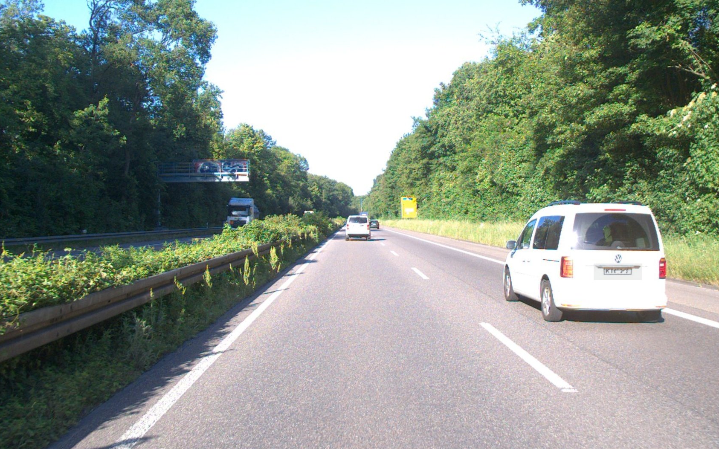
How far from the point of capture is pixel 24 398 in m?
5.45

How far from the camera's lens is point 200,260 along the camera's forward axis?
12908mm

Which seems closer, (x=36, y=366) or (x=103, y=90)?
(x=36, y=366)

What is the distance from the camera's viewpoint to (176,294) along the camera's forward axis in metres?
9.59

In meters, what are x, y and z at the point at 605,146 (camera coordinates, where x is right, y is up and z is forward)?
(11.10, 3.33, 30.90)

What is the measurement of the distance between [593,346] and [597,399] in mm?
2772

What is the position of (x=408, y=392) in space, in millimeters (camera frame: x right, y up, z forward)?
(438, -1423, 6136)

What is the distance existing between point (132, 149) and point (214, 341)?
53.9m

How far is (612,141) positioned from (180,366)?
2582 centimetres

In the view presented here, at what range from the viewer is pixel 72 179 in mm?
44928

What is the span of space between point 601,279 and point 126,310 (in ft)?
19.9

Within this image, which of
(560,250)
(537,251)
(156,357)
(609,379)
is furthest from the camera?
(537,251)

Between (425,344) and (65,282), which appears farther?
(425,344)

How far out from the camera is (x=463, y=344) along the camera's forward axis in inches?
335

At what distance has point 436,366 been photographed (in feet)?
23.6

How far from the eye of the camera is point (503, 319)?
34.7 ft

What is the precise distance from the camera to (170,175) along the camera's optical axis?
67.1 metres

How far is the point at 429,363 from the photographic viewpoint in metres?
7.37

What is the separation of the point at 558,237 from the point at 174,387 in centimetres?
662

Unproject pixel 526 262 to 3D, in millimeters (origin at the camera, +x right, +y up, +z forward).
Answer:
(2976, -652, 12235)

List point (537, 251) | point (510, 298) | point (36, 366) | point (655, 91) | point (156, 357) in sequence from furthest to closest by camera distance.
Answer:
point (655, 91) → point (510, 298) → point (537, 251) → point (156, 357) → point (36, 366)

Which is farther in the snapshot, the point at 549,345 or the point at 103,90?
the point at 103,90

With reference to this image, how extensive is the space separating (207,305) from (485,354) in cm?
456
